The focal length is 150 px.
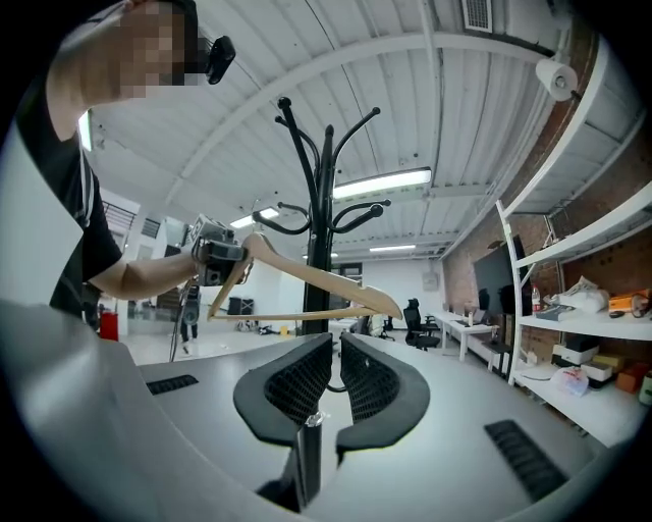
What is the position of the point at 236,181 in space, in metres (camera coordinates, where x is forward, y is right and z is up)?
(2.110, -1.535, 1.252)

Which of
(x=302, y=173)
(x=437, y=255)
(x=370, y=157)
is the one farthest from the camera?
(x=437, y=255)

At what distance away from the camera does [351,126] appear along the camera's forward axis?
4.272 ft

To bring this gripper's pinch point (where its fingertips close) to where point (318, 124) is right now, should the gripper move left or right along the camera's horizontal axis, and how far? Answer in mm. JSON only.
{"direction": "left", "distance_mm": 131}

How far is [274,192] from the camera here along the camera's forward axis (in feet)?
7.936

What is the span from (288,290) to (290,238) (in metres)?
1.536

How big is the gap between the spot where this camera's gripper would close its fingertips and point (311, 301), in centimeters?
17.2

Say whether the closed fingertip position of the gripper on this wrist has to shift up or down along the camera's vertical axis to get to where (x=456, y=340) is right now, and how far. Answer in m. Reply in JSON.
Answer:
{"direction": "down", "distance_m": 2.093}

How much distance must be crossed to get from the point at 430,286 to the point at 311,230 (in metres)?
5.126

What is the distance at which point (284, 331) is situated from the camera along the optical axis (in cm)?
414.8

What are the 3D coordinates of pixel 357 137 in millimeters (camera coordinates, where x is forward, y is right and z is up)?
(1419, 279, 1341)

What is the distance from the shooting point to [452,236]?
3.440 metres

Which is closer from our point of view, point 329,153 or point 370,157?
point 329,153

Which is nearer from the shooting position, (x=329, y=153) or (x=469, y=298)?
(x=329, y=153)

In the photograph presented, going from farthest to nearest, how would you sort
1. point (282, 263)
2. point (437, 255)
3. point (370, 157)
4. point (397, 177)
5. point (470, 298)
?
point (437, 255)
point (470, 298)
point (370, 157)
point (397, 177)
point (282, 263)

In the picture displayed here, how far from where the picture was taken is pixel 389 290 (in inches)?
182.14

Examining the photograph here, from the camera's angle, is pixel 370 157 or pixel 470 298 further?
pixel 470 298

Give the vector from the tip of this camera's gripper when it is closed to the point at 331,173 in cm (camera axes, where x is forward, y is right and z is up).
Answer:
(23.7, 0.7, 25.9)

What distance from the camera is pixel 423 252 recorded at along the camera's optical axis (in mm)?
4332

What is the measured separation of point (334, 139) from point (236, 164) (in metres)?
1.402

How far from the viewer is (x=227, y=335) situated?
10.299 feet

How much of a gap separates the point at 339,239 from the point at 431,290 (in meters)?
3.254

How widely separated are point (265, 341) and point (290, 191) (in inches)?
133.28

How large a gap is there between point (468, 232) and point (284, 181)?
3.646m

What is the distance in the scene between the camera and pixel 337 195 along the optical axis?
188.3 centimetres

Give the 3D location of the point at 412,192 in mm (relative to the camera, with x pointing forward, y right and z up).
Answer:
(2158, 1269, 1059)

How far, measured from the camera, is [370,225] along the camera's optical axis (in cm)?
356.2
